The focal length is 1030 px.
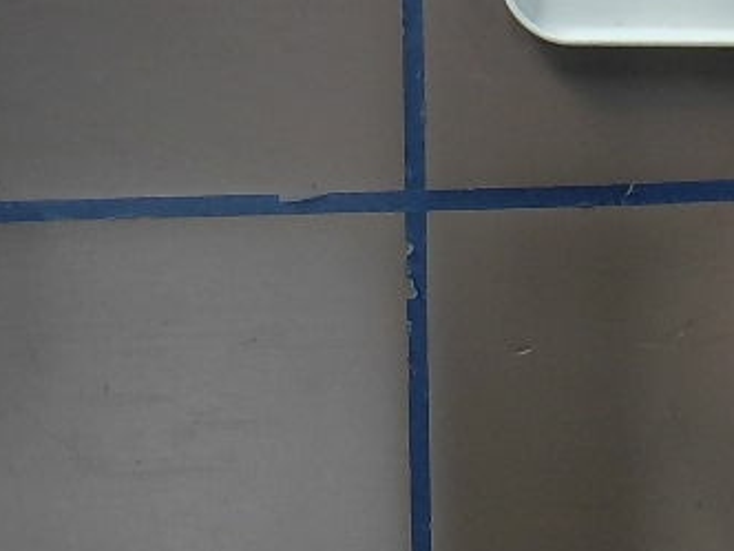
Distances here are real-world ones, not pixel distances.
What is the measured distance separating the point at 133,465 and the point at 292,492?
0.079 m

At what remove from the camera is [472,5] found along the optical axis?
48.0 centimetres

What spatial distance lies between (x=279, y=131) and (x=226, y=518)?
190mm

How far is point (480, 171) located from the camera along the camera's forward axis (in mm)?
486

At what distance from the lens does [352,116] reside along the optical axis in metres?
0.485

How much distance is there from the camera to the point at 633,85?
1.580 feet

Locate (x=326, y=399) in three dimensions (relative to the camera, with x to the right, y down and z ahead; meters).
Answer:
(-0.020, 0.060, 0.495)

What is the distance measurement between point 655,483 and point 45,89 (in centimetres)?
34.7

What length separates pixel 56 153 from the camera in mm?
487

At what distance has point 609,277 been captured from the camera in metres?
0.489

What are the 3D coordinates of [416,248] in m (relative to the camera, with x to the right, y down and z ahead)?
(0.024, -0.012, 0.489)

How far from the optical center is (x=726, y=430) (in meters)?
0.493

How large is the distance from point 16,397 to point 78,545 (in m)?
0.080

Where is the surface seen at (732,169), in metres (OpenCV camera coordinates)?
(0.171, -0.049, 0.484)

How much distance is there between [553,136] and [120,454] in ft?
0.847

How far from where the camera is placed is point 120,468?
0.498m

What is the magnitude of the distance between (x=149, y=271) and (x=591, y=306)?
212 millimetres

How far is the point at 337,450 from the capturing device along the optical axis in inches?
19.54
